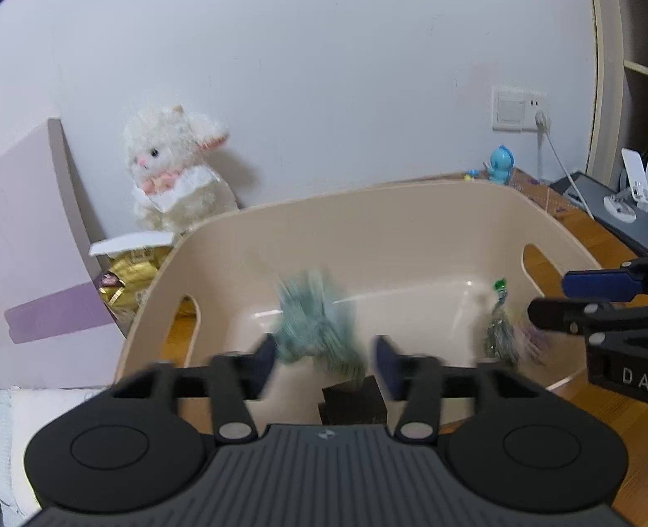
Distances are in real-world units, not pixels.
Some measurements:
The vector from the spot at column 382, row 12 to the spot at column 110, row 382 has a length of 91 cm.
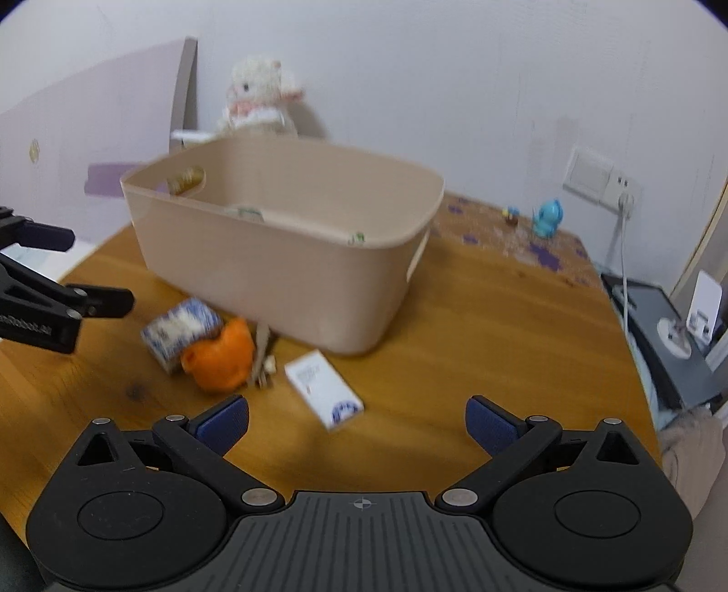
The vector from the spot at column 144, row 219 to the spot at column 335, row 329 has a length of 21 cm.
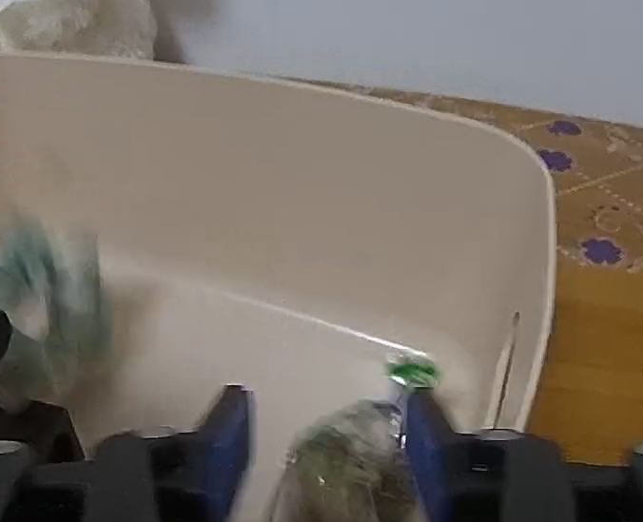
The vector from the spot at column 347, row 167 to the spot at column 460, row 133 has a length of 5 cm.
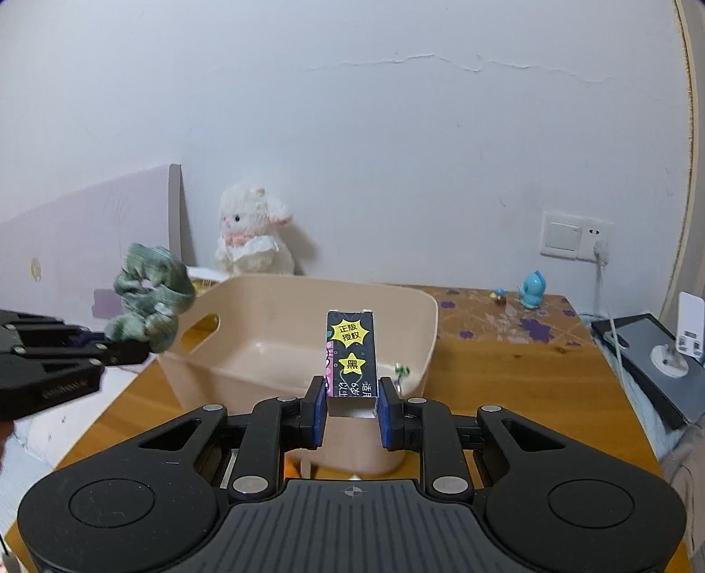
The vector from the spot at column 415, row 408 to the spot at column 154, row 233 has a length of 79 cm.
